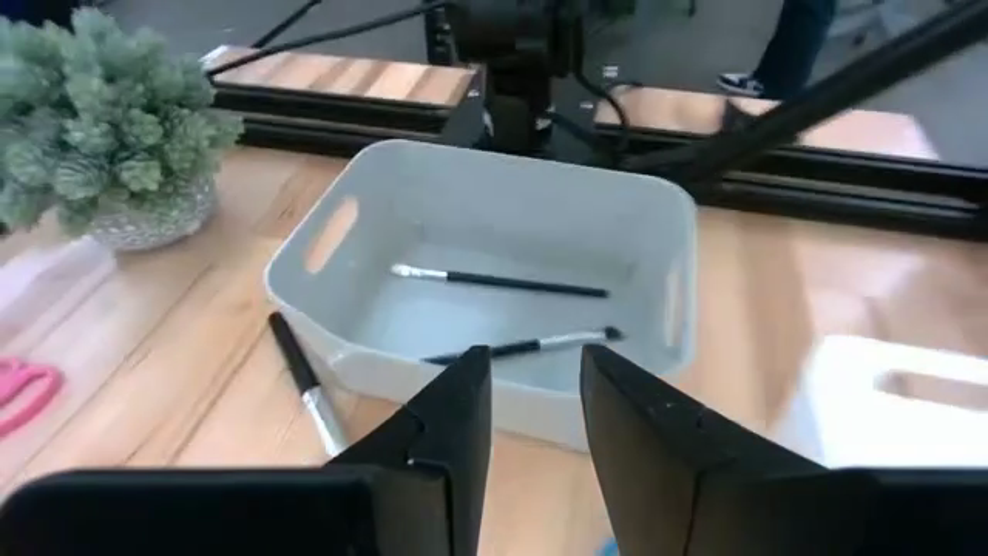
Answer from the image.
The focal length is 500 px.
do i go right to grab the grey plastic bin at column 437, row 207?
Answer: no
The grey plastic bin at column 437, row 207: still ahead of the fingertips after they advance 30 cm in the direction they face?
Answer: no
